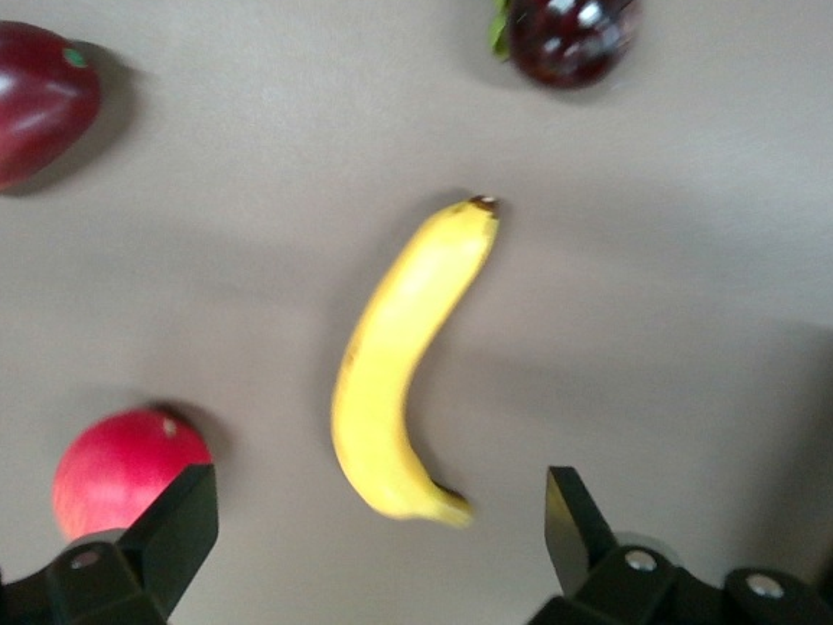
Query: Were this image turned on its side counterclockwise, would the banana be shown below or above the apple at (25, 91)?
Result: above
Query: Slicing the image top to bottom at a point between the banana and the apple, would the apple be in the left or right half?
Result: left
